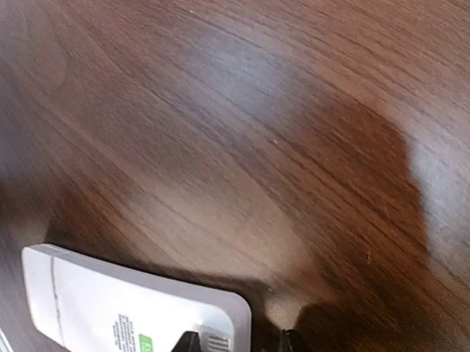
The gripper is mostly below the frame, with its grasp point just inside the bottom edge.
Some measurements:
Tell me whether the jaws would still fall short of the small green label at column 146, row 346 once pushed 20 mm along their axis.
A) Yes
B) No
B)
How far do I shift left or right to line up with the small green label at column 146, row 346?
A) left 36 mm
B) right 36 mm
A)
